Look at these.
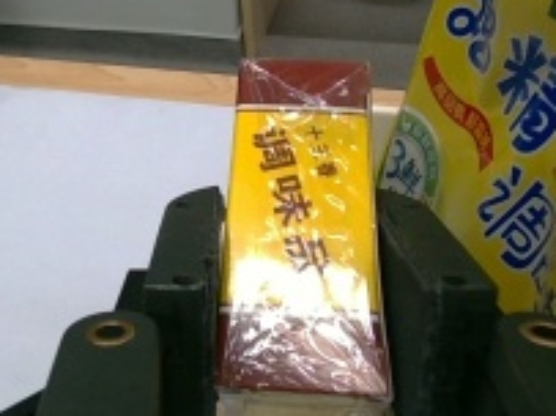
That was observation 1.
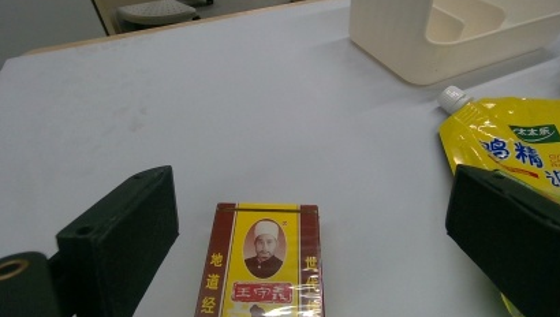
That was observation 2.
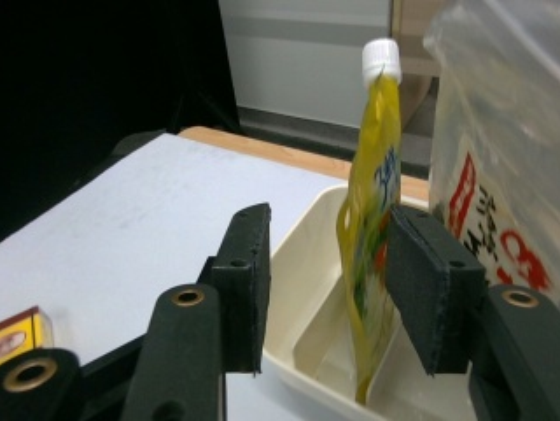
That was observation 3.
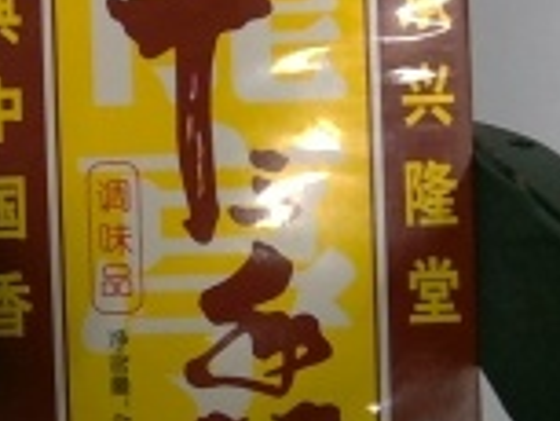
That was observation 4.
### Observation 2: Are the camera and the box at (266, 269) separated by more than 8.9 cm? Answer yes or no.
Yes.

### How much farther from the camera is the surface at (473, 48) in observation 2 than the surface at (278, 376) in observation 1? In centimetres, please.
18.4 cm.

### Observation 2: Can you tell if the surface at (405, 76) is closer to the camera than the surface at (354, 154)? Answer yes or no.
No.

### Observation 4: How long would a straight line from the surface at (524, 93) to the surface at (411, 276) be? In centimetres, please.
13.6 cm.

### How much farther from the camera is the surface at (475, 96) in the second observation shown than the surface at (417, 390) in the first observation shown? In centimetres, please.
20.3 cm.

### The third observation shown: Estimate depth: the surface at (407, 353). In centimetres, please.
28.7 cm.

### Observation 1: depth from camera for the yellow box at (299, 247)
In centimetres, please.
9.3 cm.

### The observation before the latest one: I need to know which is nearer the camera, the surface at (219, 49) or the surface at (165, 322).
The surface at (165, 322).

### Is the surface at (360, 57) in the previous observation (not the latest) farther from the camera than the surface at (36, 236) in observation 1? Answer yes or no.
Yes.

